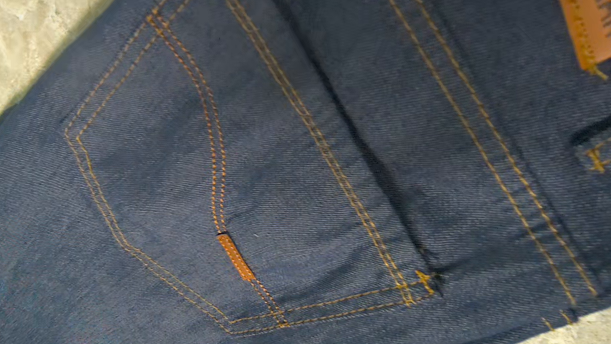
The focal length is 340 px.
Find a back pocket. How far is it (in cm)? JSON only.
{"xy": [237, 194], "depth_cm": 17.3}
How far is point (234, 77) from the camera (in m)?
0.153
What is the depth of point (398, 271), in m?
0.152
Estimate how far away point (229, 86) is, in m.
0.155
